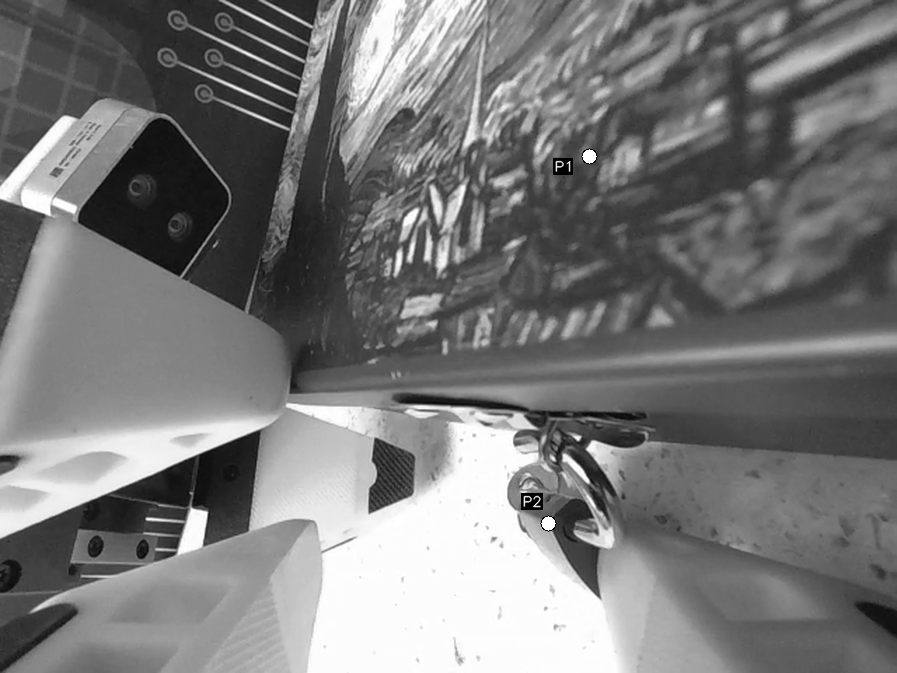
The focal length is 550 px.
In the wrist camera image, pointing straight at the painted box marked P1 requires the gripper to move up.
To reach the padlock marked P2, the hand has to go right.
